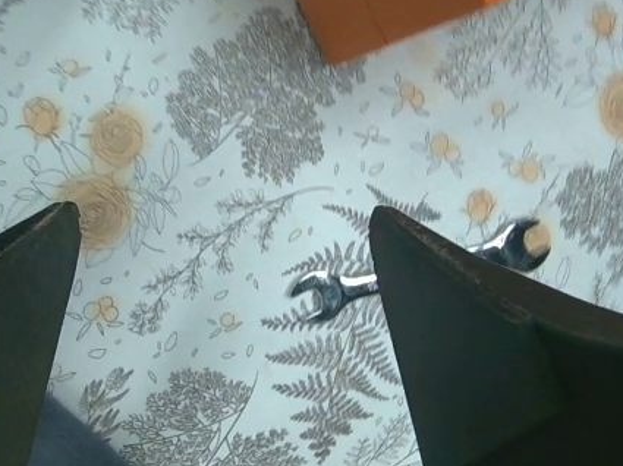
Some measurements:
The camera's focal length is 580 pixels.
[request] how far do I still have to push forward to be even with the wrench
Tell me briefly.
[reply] 9 centimeters from the fingertips.
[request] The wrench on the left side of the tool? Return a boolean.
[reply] false
